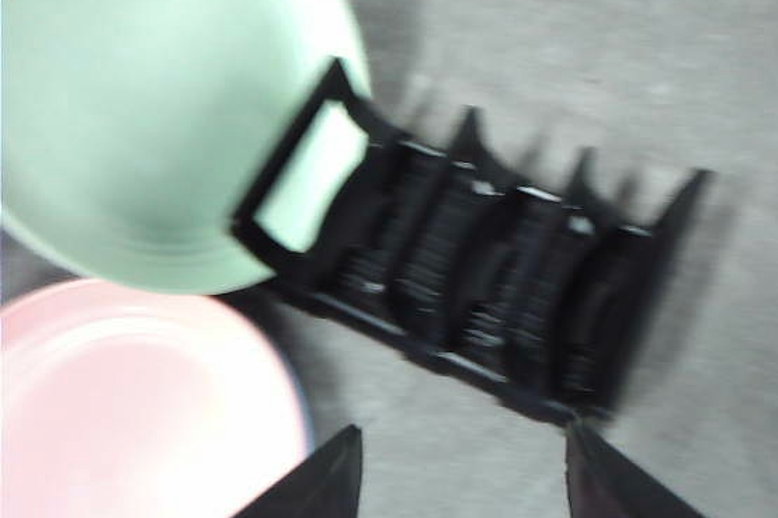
The gripper's remaining advance to be level with the pink plate at 128,437 is 17 centimeters.
Aiming the tool tip at the green plate at 156,114 without moving forward requires 14 centimeters to the left and 4 centimeters up.
Relative to my fingers, the pink plate at 128,437 is on my left.
In the gripper's forward direction, the gap from the tips to the rack at 478,288 measures 20 centimeters.
